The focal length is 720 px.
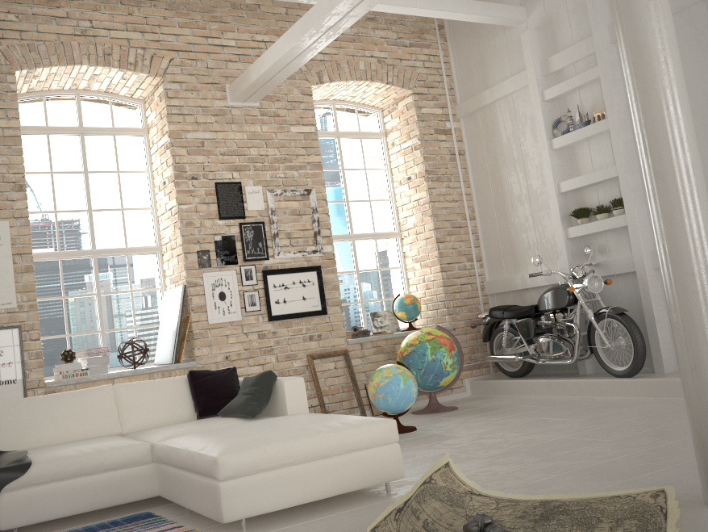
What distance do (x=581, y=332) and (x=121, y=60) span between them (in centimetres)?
535

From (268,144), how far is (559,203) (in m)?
3.16

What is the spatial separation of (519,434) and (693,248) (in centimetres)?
274

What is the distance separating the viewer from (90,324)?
23.2 ft

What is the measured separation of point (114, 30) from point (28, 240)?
2.31 m

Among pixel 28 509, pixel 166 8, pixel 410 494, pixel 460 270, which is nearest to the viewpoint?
pixel 410 494

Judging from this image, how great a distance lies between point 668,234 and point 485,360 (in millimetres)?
5197

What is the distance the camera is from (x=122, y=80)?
23.5 ft

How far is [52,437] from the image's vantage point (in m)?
4.81

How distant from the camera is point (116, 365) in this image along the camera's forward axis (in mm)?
7144

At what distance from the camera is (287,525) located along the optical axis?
372 centimetres

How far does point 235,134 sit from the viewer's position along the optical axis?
750 cm

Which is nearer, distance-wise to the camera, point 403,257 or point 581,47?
point 581,47

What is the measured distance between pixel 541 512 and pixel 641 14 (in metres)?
2.33

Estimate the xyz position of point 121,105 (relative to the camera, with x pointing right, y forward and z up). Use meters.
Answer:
(-2.52, 7.57, 1.75)

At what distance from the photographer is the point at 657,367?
7.12 m

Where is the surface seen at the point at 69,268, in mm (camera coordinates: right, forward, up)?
(-2879, 7027, -25)

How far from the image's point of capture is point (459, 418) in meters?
6.92

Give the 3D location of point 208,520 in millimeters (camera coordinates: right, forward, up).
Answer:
(-823, 4011, -1438)

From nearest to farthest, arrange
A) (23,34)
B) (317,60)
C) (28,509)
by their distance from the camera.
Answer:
(28,509) → (23,34) → (317,60)

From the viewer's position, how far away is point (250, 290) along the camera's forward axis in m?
7.34

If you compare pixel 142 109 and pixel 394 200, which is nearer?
pixel 142 109

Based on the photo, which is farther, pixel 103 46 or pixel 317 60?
pixel 317 60
